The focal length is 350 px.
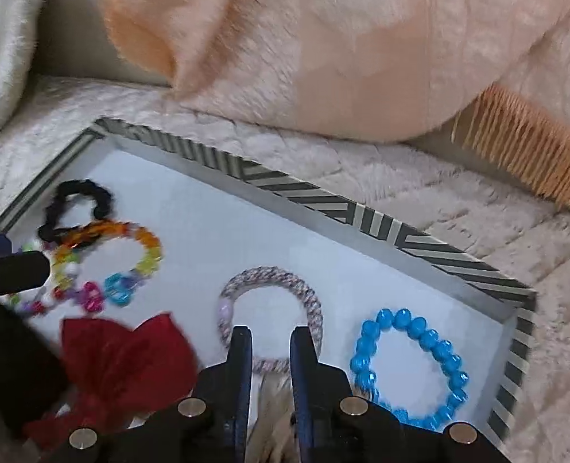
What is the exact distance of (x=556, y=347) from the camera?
0.159 m

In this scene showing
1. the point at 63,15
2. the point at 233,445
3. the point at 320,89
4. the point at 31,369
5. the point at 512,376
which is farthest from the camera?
the point at 63,15

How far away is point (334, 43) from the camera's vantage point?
213 mm

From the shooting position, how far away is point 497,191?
0.229 m

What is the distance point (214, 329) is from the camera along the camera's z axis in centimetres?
18.4

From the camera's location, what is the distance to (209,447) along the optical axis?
66mm

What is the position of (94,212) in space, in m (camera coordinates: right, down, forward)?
(-0.135, -0.015, 0.227)

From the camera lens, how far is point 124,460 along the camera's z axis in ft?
0.194

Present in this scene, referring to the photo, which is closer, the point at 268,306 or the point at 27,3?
the point at 268,306

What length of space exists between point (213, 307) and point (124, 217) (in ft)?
0.332

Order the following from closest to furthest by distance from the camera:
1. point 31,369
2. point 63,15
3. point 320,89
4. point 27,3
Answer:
1. point 31,369
2. point 320,89
3. point 27,3
4. point 63,15

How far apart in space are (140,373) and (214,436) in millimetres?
96

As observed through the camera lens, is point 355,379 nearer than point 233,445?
No

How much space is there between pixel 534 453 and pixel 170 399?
193mm

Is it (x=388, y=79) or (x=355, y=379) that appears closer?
(x=355, y=379)

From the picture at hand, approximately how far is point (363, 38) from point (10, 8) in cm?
38.4

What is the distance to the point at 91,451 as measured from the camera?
5.6 cm

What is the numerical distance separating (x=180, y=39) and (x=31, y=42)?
21.0 centimetres

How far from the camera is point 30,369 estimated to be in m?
0.150

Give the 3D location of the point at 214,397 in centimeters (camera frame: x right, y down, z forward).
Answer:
(-1.7, 4.2, 8.1)

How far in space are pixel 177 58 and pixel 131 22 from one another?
5.9 centimetres

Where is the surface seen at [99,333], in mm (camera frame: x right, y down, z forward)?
(-94, 51, 157)

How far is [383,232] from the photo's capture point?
0.183 m
